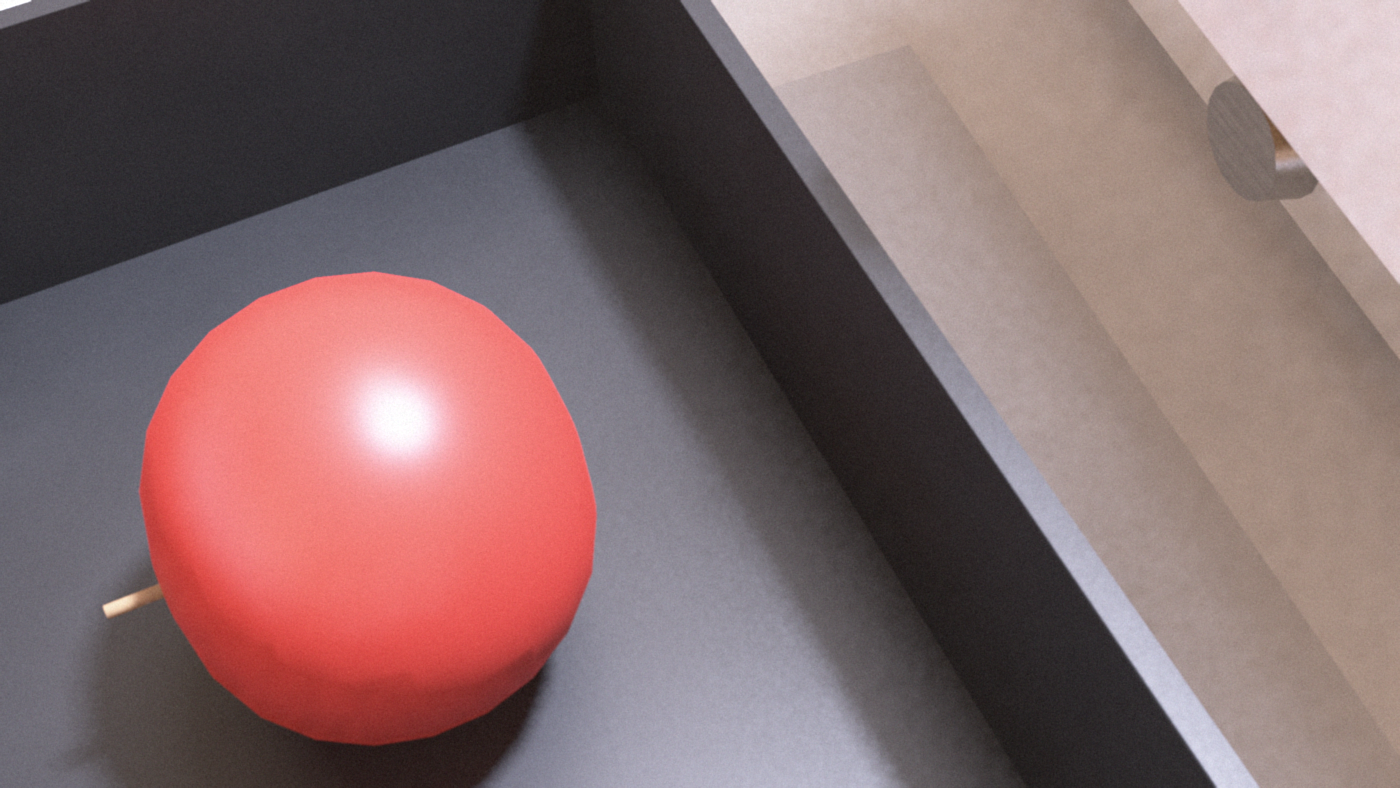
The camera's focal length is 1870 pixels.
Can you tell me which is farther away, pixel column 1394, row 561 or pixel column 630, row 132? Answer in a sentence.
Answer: Pixel column 630, row 132 is further away.
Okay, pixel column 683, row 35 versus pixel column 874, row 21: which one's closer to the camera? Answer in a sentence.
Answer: That would be pixel column 683, row 35.
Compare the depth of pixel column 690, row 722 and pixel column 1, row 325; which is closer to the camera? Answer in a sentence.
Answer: The closer one is pixel column 690, row 722.
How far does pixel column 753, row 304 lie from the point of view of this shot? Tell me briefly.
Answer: Close to 0.388 m.
